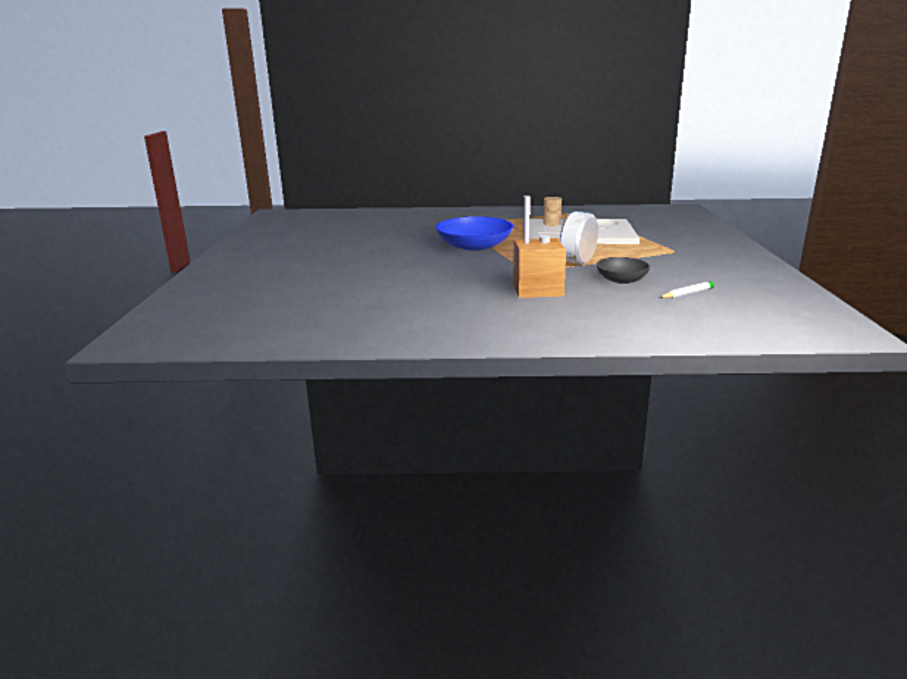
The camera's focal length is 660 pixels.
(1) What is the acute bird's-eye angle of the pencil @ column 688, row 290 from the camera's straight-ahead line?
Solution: 62°.
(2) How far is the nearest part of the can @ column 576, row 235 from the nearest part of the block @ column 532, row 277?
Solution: 7 centimetres.
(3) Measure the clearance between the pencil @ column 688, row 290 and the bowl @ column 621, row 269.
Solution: 6 centimetres.
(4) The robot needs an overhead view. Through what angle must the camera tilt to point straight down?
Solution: 66°.
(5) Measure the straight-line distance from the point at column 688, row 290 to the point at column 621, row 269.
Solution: 13 centimetres.
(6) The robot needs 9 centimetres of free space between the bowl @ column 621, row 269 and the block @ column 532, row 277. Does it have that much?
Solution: No.
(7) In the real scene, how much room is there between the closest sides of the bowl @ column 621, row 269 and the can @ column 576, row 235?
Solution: 4 centimetres.
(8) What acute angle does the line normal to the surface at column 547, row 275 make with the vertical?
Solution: 90°.
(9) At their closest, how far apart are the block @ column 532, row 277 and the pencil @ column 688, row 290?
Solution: 14 centimetres.
